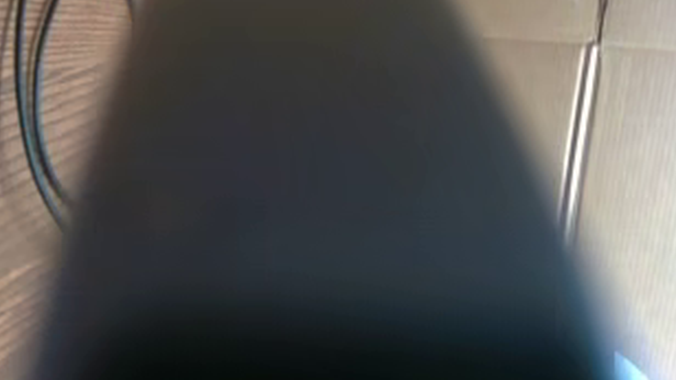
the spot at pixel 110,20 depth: 512 mm
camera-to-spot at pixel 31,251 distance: 436 mm
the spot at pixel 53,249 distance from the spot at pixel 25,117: 100 mm
